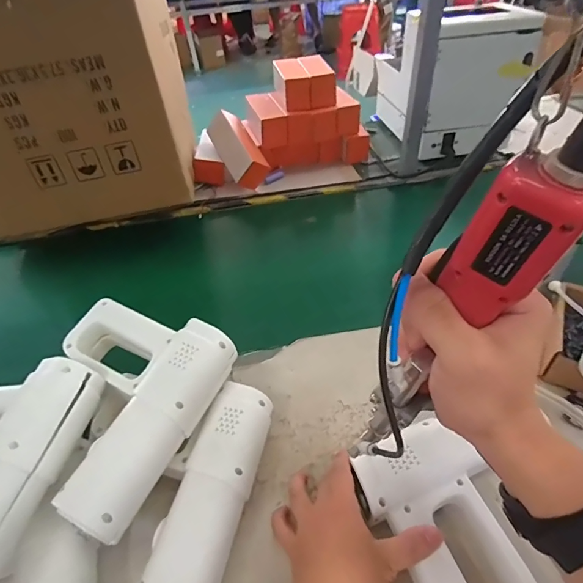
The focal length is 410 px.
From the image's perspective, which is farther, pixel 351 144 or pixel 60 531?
pixel 351 144

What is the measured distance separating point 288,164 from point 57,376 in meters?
0.735

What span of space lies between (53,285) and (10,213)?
0.153 m

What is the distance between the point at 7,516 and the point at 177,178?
1.903 feet

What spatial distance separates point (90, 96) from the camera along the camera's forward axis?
64.9 cm

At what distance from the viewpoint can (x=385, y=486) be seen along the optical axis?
1.253 ft

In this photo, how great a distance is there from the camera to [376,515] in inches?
14.60

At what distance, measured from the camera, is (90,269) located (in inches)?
33.68

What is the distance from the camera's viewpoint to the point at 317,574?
317 millimetres

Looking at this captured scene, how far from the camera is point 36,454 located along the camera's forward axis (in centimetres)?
35.6

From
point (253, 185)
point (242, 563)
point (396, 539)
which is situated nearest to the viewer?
point (396, 539)

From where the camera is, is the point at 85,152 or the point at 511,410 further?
the point at 85,152

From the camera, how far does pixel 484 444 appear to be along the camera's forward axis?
0.769 ft

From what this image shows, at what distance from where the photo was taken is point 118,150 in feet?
2.305

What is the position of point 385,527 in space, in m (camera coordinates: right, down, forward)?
(0.089, 0.224, 0.387)

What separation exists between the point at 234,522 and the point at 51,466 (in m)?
0.172

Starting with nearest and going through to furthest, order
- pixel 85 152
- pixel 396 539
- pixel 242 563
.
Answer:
1. pixel 396 539
2. pixel 242 563
3. pixel 85 152

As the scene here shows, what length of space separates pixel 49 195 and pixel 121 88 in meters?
0.230

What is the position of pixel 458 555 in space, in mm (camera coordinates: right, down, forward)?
(159, 252, 389)

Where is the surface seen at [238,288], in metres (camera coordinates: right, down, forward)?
(-0.124, -0.006, 0.947)

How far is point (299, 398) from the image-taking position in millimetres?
512

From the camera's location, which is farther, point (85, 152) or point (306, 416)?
point (85, 152)

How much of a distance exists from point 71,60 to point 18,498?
0.601 m
